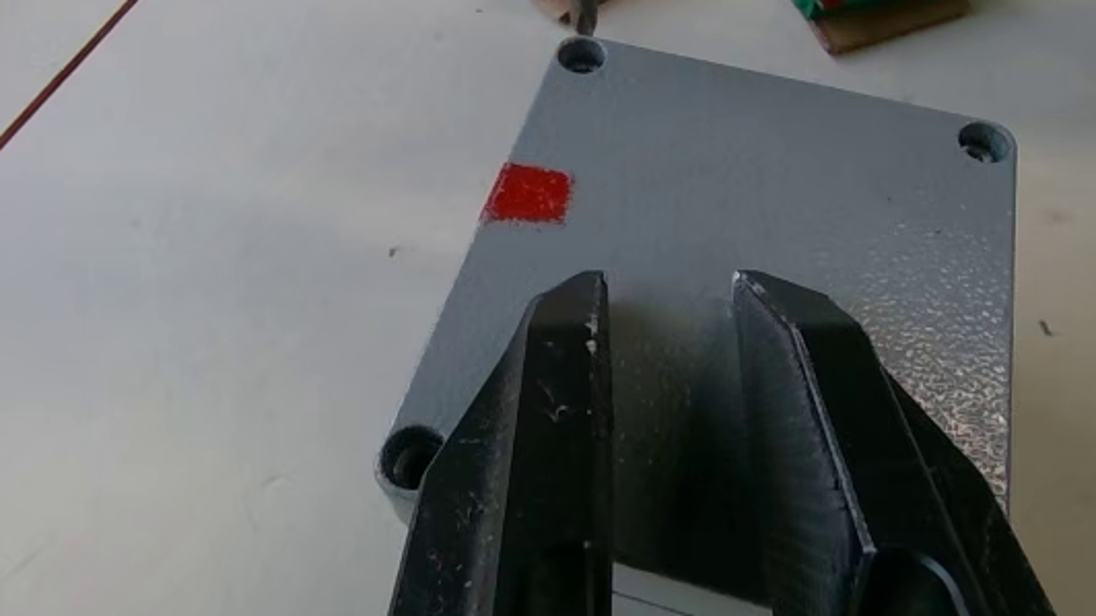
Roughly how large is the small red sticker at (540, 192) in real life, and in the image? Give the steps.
Physical size ≈ 1.1 cm
Endpoints: (491, 192), (569, 192)
Size in the image = 569 - 491 = 78 px
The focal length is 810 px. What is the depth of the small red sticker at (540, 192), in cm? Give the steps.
Distance from the camera = focal length * physical size / size in the image = 810 * 1.1 / 78 = 11.4 cm
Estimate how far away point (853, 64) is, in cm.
20.6
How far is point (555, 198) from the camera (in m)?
0.113
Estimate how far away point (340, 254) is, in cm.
17.3
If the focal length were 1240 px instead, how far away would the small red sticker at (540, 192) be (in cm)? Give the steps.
Distance from the camera = focal length * physical size / size in the image = 1240 * 1.1 / 78 = 17.5 cm
